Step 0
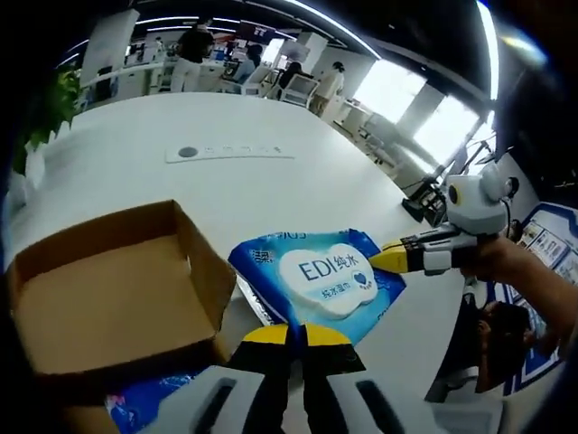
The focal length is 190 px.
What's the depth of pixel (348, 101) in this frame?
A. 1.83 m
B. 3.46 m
B.
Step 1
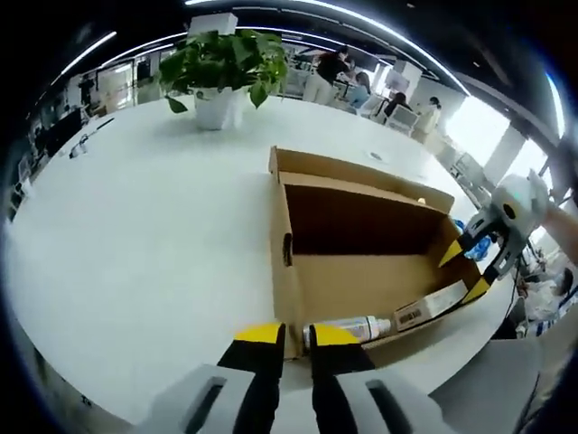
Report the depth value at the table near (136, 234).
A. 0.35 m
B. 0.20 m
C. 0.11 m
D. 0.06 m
B.
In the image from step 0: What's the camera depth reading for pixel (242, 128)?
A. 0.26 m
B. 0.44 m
B.
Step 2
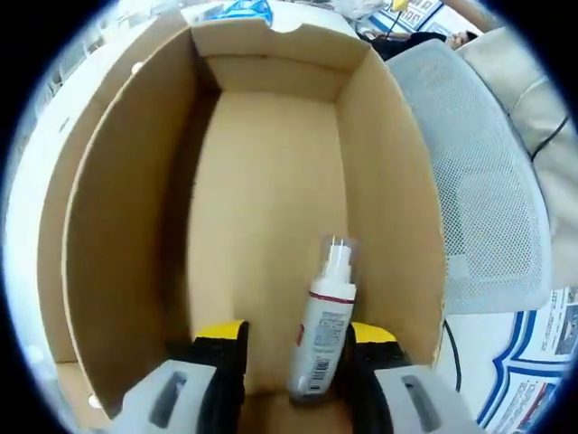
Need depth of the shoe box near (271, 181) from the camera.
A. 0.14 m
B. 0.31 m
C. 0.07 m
A.
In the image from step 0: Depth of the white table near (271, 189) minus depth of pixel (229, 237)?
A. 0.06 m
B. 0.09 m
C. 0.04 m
B.
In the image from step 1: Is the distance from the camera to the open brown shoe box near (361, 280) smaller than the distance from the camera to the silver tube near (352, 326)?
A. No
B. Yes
A.
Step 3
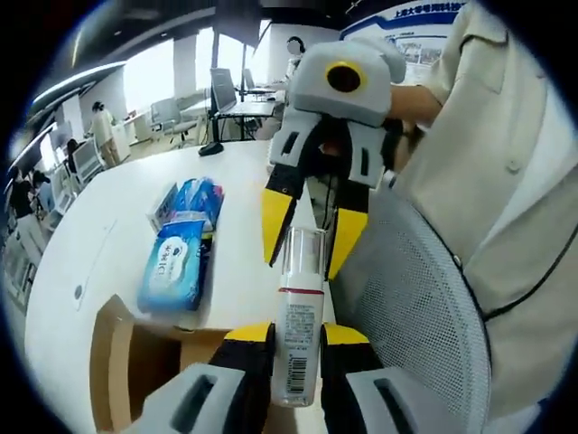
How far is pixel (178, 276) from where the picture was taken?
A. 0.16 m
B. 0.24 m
B.
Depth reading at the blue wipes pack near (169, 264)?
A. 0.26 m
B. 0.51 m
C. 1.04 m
A.
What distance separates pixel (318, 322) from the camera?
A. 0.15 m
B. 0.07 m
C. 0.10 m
C.
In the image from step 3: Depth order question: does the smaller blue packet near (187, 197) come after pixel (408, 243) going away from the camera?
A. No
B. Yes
B.
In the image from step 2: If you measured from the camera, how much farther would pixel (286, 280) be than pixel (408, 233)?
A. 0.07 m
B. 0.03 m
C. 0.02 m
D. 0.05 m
D.
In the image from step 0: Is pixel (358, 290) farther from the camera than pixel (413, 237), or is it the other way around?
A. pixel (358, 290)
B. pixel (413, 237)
B.
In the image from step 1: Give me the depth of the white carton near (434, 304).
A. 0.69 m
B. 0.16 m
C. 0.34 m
B.
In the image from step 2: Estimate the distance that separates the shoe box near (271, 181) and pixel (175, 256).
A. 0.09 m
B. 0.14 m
A.
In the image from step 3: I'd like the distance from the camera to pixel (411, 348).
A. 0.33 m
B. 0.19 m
B.
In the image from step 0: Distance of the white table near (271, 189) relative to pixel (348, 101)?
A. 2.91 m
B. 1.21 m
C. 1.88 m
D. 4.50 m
D.
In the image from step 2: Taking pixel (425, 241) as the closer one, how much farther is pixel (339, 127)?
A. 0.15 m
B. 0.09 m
B.
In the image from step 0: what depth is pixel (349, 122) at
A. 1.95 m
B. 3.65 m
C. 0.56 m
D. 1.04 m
B.
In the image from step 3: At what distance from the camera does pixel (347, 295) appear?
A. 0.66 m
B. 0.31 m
B.
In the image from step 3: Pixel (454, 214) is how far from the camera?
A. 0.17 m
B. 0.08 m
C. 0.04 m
A.
